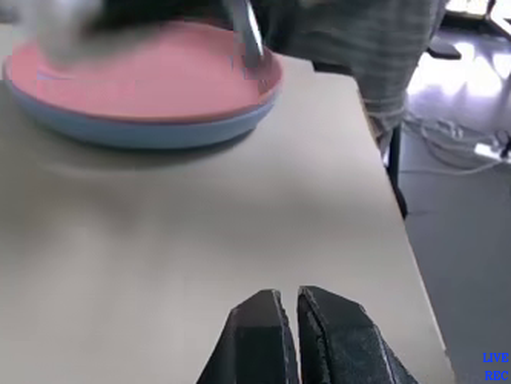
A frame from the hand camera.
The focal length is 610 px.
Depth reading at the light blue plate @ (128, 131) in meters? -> 0.363 metres.
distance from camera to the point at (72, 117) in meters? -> 0.364 metres.
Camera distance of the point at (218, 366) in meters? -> 0.072 metres.
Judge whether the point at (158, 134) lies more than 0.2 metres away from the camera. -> Yes.
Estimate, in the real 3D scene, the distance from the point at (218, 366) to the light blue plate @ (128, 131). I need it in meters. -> 0.305 metres.
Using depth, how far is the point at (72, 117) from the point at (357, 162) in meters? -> 0.185 metres.
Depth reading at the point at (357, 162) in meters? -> 0.414 metres.
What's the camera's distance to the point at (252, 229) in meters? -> 0.323 metres.
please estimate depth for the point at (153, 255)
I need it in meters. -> 0.291 metres.
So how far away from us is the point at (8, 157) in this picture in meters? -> 0.355 metres.
